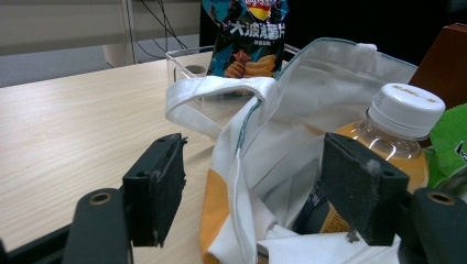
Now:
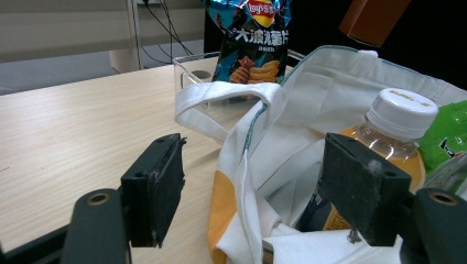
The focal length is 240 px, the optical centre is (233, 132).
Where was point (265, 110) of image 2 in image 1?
[260, 106]
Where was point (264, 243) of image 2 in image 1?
[259, 247]
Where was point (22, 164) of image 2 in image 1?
[6, 163]
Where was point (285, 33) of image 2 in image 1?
[282, 26]
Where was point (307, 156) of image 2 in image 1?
[304, 154]
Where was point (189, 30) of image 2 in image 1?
[185, 24]
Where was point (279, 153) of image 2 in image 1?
[275, 150]
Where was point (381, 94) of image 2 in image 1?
[384, 89]
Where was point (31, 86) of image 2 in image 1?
[22, 81]
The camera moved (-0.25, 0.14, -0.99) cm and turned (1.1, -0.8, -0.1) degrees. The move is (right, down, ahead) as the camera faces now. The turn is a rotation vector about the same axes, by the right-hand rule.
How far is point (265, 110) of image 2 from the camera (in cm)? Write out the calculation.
In image 1: (260, 106)
Lens distortion: small
Without the rotation = (260, 106) rotated by (-1.1, 0.8, 0.1) degrees = (263, 111)
Disparity in x = 263 - 265 = -2 px, too small to triangulate
Depth ≈ 17.4 cm
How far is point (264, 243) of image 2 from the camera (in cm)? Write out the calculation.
In image 1: (259, 247)
Lens distortion: small
Without the rotation = (259, 247) rotated by (-1.1, 0.8, 0.1) degrees = (262, 253)
Disparity in y = 253 - 243 = 10 px
Pixels from centre = 253 - 132 = 121 px
Depth = (focal length · move down - pixels from centre · move ahead) / disparity = (240 · 0.14 - 121 · (-0.99)) / 10 = (33.6 - (-119.79)) / 10 = 153.39 / 10 = 15.3 cm
